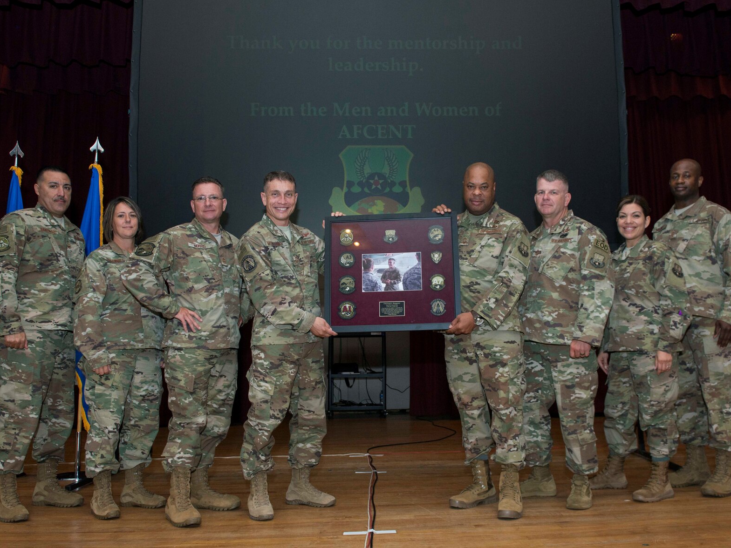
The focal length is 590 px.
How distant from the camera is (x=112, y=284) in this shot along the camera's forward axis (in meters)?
3.30

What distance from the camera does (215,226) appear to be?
131 inches

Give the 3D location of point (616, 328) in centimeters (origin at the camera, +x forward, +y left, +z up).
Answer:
(332, -143, -31)

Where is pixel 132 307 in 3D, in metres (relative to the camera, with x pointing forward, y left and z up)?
(3.31, 1.29, -0.19)

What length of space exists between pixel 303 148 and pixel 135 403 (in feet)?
7.00

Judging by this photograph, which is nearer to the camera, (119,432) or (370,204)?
(119,432)

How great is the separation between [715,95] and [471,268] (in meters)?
4.95

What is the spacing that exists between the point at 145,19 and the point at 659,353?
4124mm

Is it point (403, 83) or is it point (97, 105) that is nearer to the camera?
point (403, 83)

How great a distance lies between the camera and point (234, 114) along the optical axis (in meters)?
4.37

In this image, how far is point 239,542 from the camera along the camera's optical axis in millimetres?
2674

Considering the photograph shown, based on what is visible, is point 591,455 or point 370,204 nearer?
point 591,455

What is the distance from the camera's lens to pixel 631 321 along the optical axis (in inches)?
129

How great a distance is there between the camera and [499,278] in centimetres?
307

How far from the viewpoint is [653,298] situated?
10.7 ft

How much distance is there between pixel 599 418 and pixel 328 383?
307cm

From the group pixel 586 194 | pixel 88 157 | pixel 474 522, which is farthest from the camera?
pixel 88 157

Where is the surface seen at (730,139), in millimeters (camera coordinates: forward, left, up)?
(6571, -4128, 1518)

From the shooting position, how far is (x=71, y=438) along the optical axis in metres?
5.62

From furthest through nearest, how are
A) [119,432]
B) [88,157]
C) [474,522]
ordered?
1. [88,157]
2. [119,432]
3. [474,522]

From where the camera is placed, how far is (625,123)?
4342 millimetres

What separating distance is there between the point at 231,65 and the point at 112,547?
325 centimetres

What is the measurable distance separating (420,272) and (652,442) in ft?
5.29
